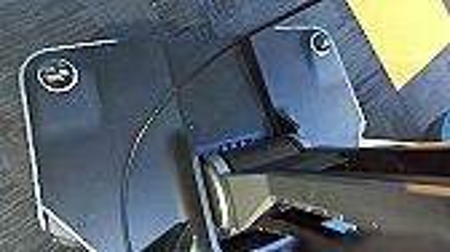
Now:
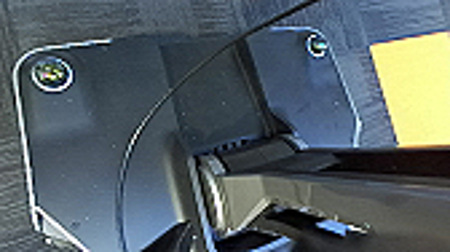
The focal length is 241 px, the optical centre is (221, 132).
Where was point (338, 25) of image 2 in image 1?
out of view
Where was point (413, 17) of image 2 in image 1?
out of view
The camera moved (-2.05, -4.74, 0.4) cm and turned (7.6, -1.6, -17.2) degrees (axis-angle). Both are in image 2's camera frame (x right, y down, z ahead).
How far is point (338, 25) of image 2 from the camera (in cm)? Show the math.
Same point in image 1: out of view, so can't triangulate
Depth ≈ 99.8 cm
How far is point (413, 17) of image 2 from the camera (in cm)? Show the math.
Same point in image 1: out of view, so can't triangulate
Depth ≈ 117.8 cm
